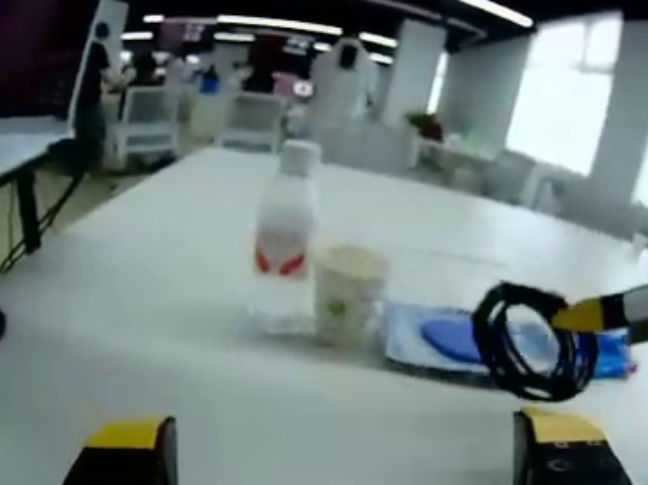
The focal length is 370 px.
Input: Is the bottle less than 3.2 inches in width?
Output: Yes
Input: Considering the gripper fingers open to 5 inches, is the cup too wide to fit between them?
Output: No
